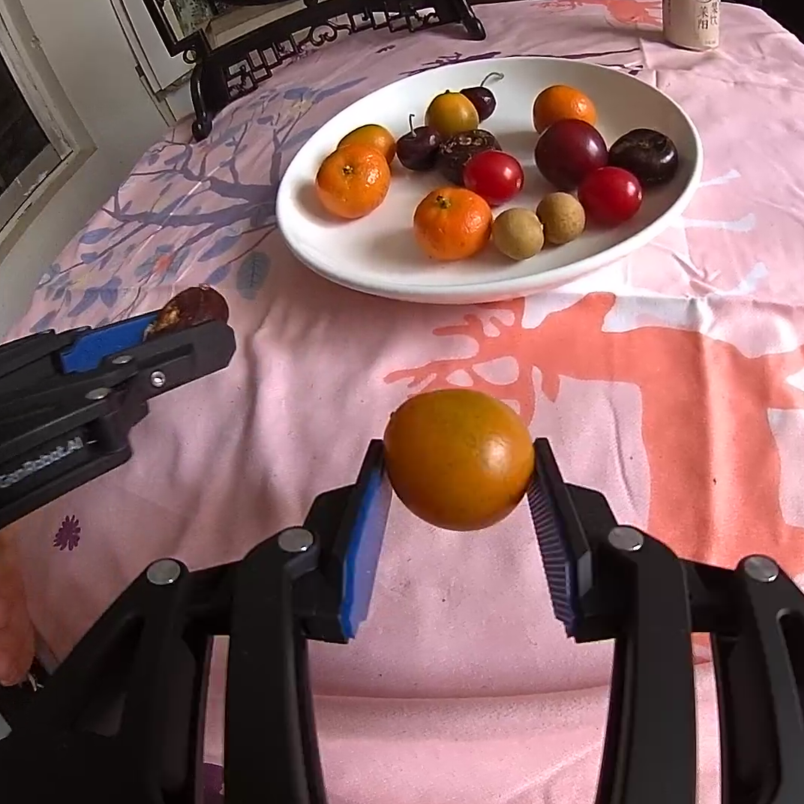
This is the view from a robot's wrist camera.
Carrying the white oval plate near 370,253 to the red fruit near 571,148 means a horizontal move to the right in the frame.
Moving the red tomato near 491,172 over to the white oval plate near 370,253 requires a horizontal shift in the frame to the left.
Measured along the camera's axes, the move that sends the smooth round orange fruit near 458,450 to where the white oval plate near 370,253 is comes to 49 mm to the left, 70 mm up and 143 mm forward.
